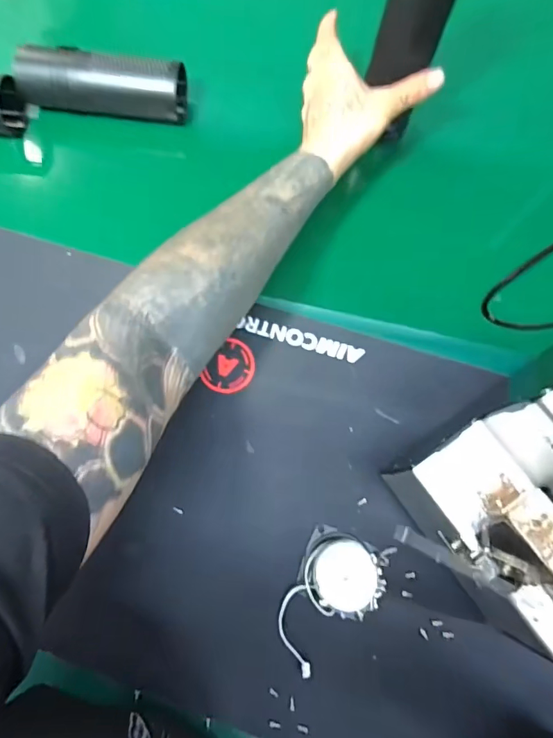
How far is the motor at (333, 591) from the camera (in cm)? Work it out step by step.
Edge pixels: (366, 543), (302, 678)
Actual size ≈ 10.4 cm
Apparent size = √((366 - 302)² + (678 - 543)²) = 149 px
Focal length ≈ 440 px
Distance = focal length × actual size / apparent size = 440 × 10.4 / 149 = 30.7 cm
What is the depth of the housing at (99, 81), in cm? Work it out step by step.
Edge pixels: (11, 73), (186, 94)
Actual size ≈ 18.2 cm
Apparent size = √((186 - 11)² + (94 - 73)²) = 176 px
Distance = focal length × actual size / apparent size = 440 × 18.2 / 176 = 45.5 cm
